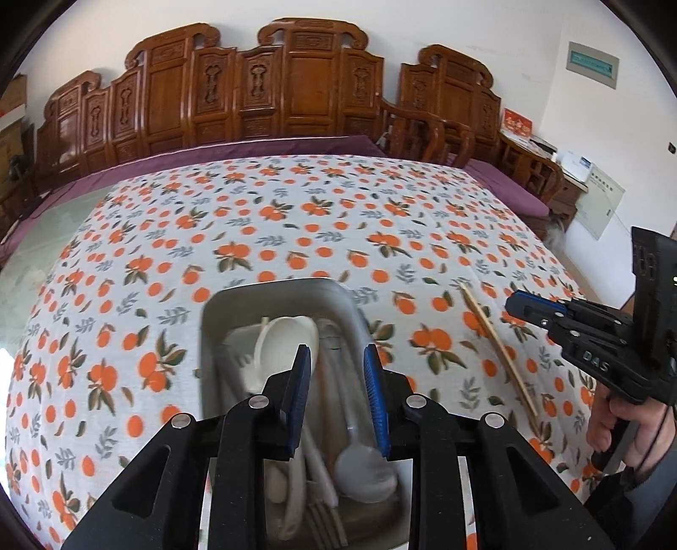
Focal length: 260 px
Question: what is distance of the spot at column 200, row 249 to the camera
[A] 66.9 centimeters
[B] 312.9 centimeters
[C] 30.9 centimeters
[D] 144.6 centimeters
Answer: C

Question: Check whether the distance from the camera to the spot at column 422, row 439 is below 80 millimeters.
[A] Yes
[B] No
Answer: A

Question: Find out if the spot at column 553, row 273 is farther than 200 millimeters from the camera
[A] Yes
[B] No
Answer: A

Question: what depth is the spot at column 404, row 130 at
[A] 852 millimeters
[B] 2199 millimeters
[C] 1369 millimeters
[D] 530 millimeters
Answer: A

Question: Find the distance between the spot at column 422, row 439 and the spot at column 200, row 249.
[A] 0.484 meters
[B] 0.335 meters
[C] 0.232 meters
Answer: B

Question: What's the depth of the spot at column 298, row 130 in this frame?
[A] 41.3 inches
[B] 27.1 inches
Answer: A

